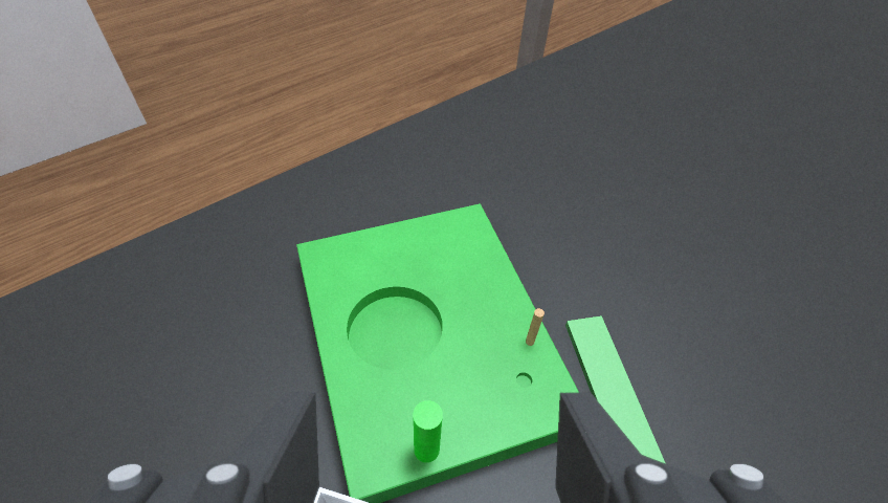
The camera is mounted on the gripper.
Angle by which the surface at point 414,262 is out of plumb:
90 degrees
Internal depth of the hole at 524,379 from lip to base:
0.003 m
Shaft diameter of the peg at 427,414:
0.011 m
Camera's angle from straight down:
39 degrees
